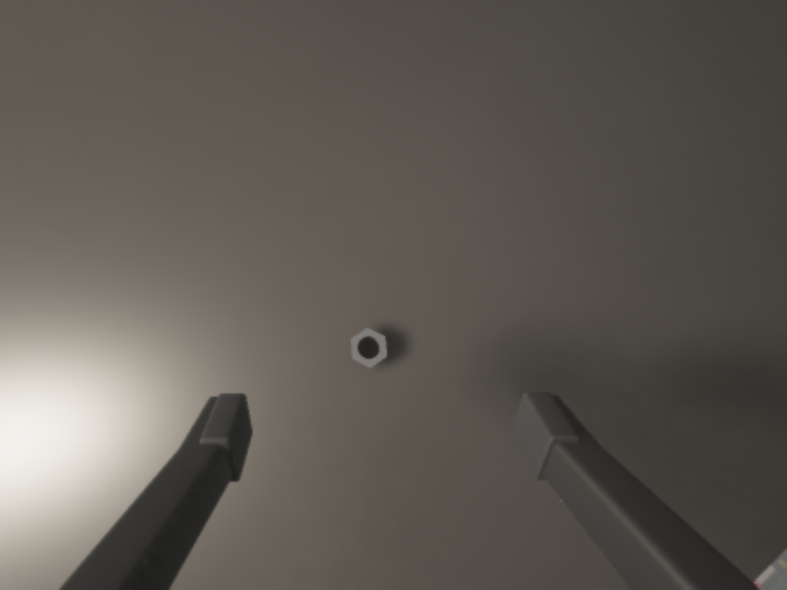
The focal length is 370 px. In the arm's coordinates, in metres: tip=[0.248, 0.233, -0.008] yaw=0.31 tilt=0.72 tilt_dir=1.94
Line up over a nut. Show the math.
Nut: pixel (363, 336)
Where the gripper would land if lowered vertically: (377, 397)
Error right in the image ≈ -0.006 m
Error up in the image ≈ 0.027 m
Image right, in the arm's axes = (cos(yaw), sin(yaw)) = (cos(0.31), sin(0.31)) = (0.952, 0.305)
Image up, in the arm's axes = (-sin(yaw), cos(yaw)) = (-0.305, 0.952)
Move = error right * image right + error up * image up = -0.006 * (0.952, 0.305) + 0.027 * (-0.305, 0.952) = (-0.014, 0.024) m
Goal = tip + move = (0.248, 0.233) + (-0.014, 0.024) = (0.234, 0.257) m
Length of the move = sqrt((-0.014)^2 + 0.024^2) = 0.028 m
Lined up already (within 0.02 m)? 0.028 >= 0.02, so no
